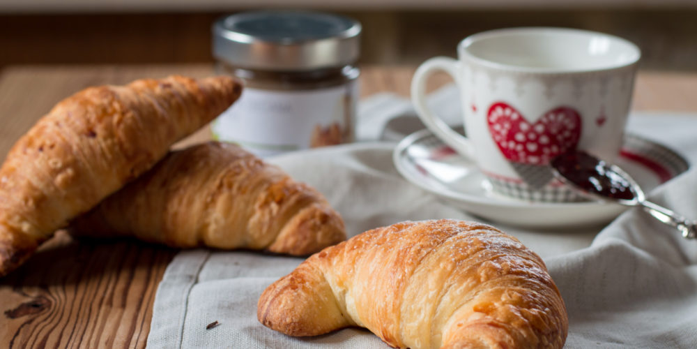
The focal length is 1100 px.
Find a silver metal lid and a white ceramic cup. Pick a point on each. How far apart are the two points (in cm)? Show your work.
Silver metal lid: pixel (286, 40), depth ~ 56.3 cm
White ceramic cup: pixel (534, 103), depth ~ 50.8 cm
Offset across the image ~ 12.3 cm
Depth offset = 56.3 - 50.8 = 5.5 cm
Total distance = sqrt(offset across the image**2 + depth offset**2) = sqrt(12.3**2 + 5.5**2) = 13.5 cm
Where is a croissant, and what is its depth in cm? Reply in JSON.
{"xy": [219, 204], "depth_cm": 48.8}
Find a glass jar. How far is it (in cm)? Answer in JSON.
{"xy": [288, 79], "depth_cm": 56.8}
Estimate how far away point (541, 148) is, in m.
0.52
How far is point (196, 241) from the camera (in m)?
0.49
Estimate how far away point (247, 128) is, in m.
0.58
